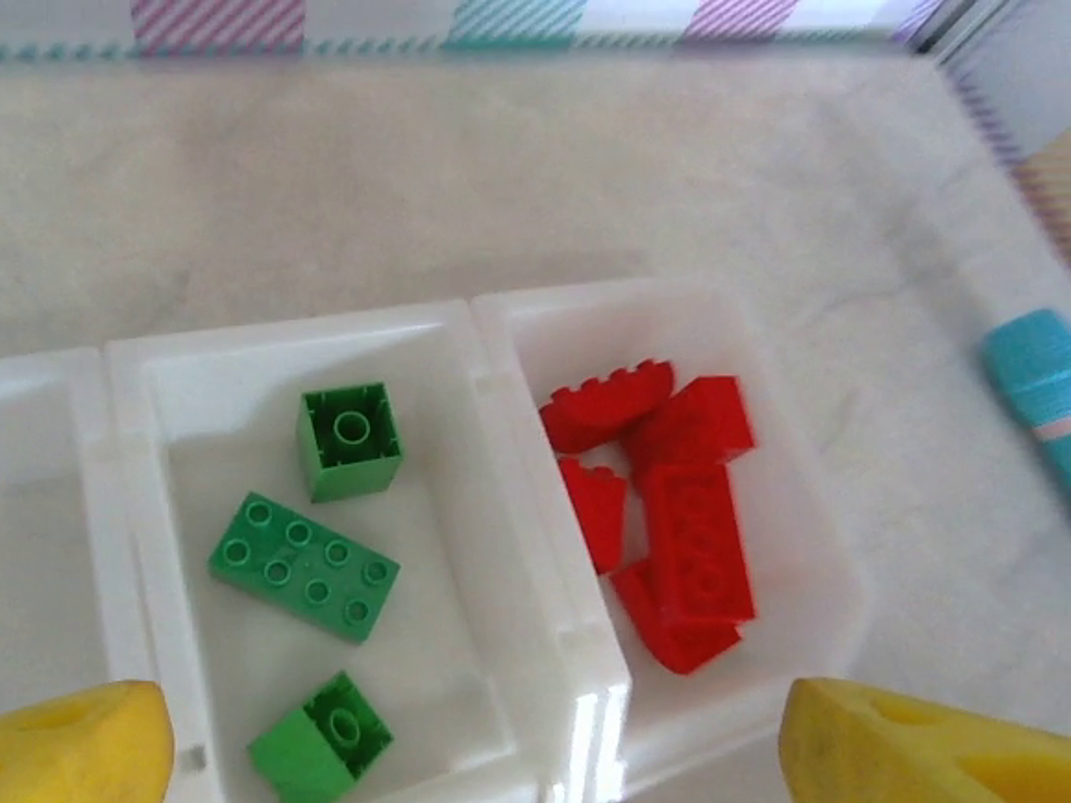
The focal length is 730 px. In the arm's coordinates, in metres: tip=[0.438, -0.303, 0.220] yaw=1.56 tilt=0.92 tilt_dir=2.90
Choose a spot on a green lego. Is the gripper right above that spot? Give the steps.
Green lego: pixel (313, 757)
Going straight down, the gripper lands at: (327, 760)
Error right in the image ~ -0.004 m
Error up in the image ~ 0.000 m
Image right, in the arm's axes = (cos(yaw), sin(yaw)) = (cos(1.56), sin(1.56)) = (0.011, 1.000)
Image up, in the arm's axes = (-sin(yaw), cos(yaw)) = (-1.000, 0.011)
Move = error right * image right + error up * image up = -0.004 * (0.011, 1.000) + 0.000 * (-1.000, 0.011) = (0.000, -0.004) m
New position = tip + move = (0.438, -0.303) + (0.000, -0.004) = (0.438, -0.307) m
Length of the move = sqrt(0.000**2 + (-0.004)**2) = 0.004 m
Lined up (within 0.02 m)? 0.004 < 0.02, so yes
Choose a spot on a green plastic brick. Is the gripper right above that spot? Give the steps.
Green plastic brick: pixel (276, 554)
Going straight down, the gripper lands at: (327, 760)
Error right in the image ~ -0.022 m
Error up in the image ~ 0.070 m
Image right, in the arm's axes = (cos(yaw), sin(yaw)) = (cos(1.56), sin(1.56)) = (0.011, 1.000)
Image up, in the arm's axes = (-sin(yaw), cos(yaw)) = (-1.000, 0.011)
Move = error right * image right + error up * image up = -0.022 * (0.011, 1.000) + 0.070 * (-1.000, 0.011) = (-0.070, -0.021) m
New position = tip + move = (0.438, -0.303) + (-0.070, -0.021) = (0.368, -0.324) m
Length of the move = sqrt((-0.070)**2 + (-0.021)**2) = 0.073 m
Lined up (within 0.02 m)? 0.073 >= 0.02, so no
